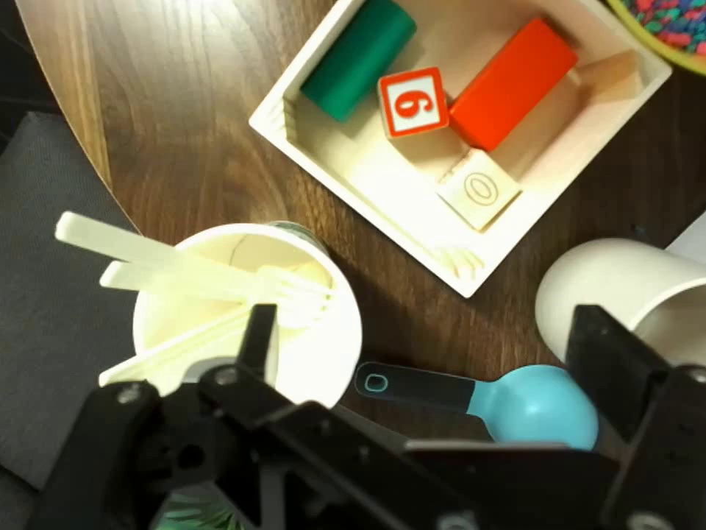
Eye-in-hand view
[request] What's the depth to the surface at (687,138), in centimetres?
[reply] 30.6
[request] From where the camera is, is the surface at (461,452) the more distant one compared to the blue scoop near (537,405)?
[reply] nope
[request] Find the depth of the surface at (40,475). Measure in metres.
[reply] 1.028
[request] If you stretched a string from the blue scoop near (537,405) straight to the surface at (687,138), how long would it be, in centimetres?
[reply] 16.8
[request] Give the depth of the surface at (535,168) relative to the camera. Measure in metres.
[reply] 0.294
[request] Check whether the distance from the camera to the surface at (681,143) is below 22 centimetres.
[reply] nope
